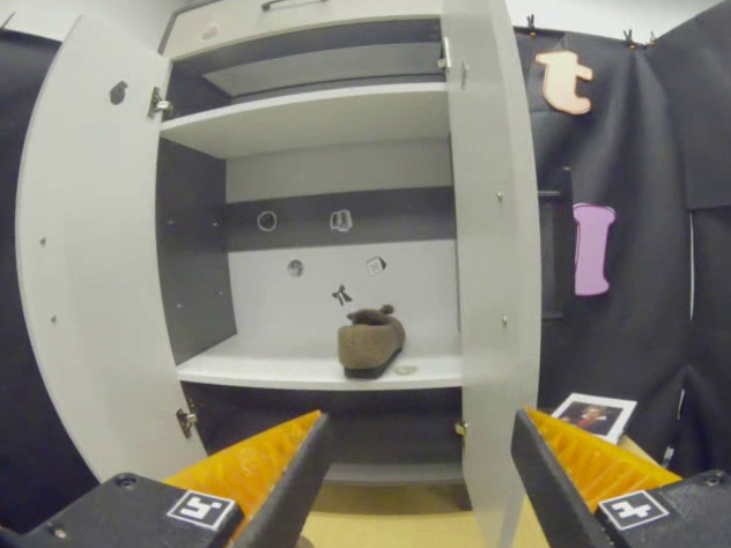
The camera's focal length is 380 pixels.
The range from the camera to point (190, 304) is 0.621 meters.
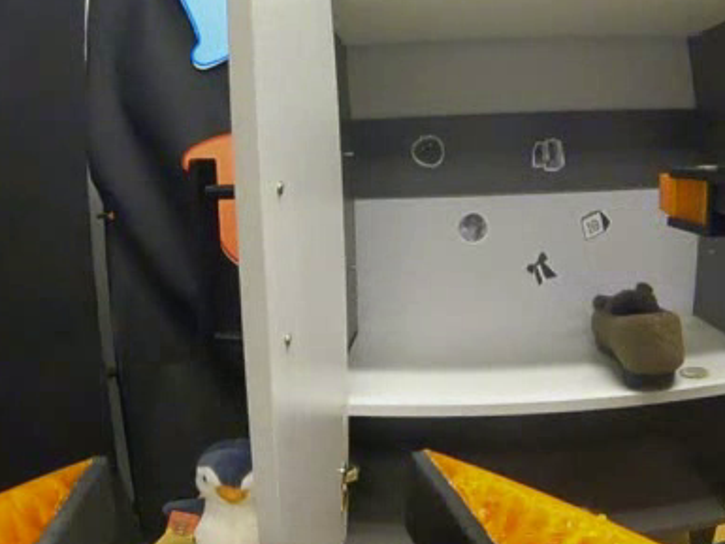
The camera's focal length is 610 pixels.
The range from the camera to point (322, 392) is 0.431 meters.
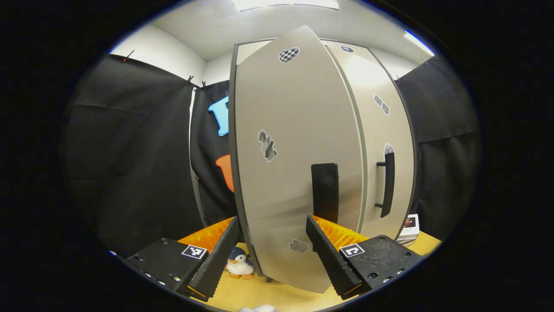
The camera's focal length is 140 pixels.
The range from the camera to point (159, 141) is 0.547 meters.
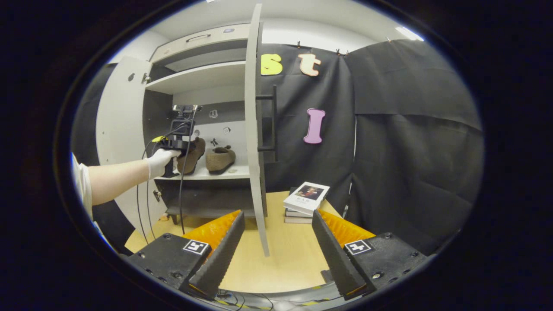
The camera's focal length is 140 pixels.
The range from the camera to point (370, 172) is 0.903 meters.
